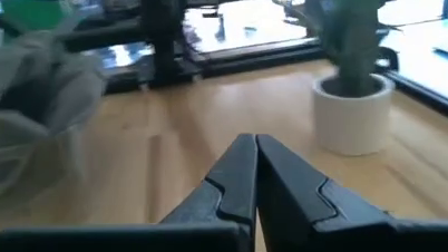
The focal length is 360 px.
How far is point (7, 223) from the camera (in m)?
0.360
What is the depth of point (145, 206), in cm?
38.1
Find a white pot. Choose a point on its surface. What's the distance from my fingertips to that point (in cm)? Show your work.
Where the fingertips would meet: pixel (258, 147), depth ≈ 10.9 cm
White pot: pixel (350, 118), depth ≈ 41.2 cm
Forward = object depth - fingertip depth = 41.2 - 10.9 = 30.3 cm
Right of the fingertips ≈ 13.4 cm
Down from the fingertips ≈ 1.9 cm
Distance = sqrt(forward^2 + right^2 + down^2) = sqrt(30.3^2 + 13.4^2 + 1.9^2) = 33.2 cm
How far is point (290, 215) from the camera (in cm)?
7.0
